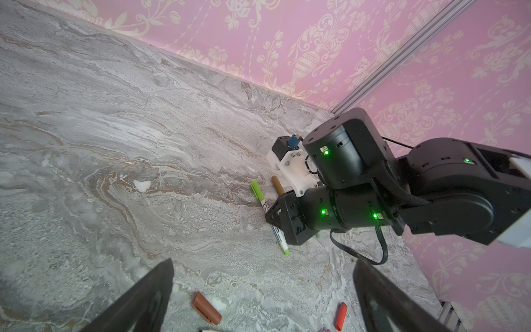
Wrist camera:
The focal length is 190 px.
Q: Looking down from my wrist, is the brown cap at [202, 305] off to my left?
1: No 2: Yes
A: 2
Q: How far forward along the gripper's pointing direction does the red cap at [341, 313] sit relative to the gripper's fingertips?
1: 6 cm 2: 12 cm 3: 23 cm 4: 43 cm
A: 2
Q: The brown cap at [202, 305] relative to the end effector axis, up/down, as seen from the wrist camera?
1: up by 16 cm 2: down by 16 cm
A: 2
Q: camera view, up or down, to get the fingers pointed at the red cap at [341, 313]
1: down 2: up
A: 1
Q: What's the along-axis gap between the gripper tips and the brown cap at [202, 305]?
1: 7 cm 2: 23 cm 3: 12 cm
A: 1
